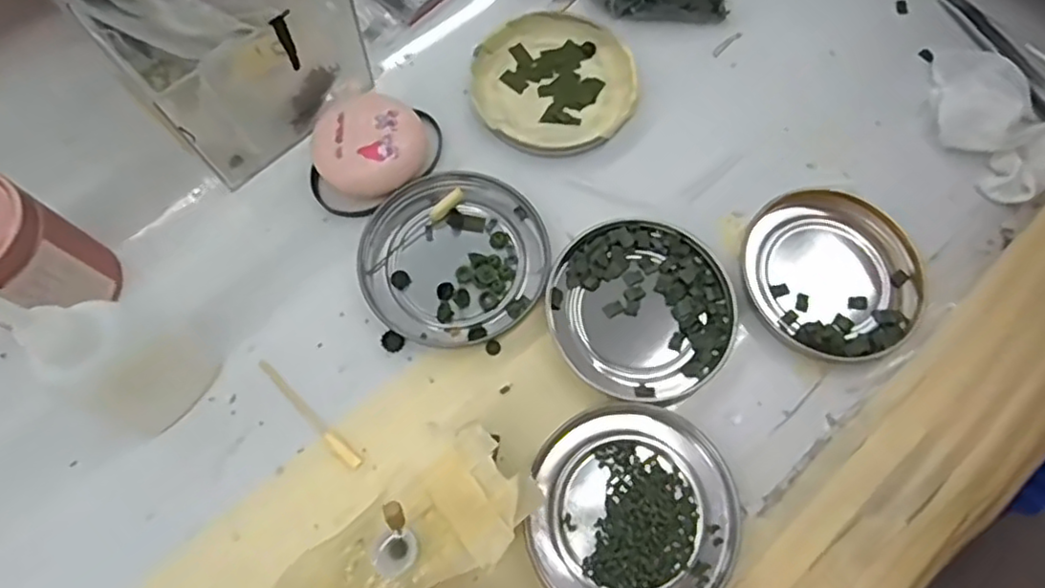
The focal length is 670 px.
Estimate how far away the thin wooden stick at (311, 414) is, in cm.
26.4
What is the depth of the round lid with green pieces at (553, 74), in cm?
32.7
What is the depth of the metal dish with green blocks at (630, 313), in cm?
28.5
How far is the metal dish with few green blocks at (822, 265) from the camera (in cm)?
29.5
